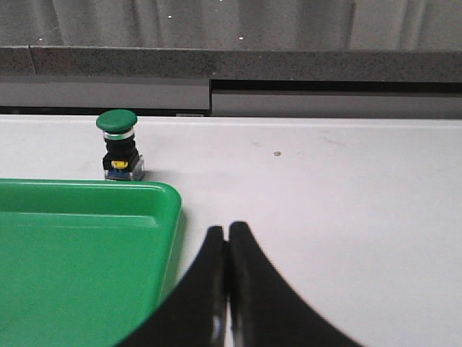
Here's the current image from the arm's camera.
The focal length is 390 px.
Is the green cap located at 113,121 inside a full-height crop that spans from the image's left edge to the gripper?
Yes.
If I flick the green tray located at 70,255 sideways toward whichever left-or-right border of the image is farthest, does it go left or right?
Right.
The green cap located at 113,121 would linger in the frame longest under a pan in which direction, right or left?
Left.
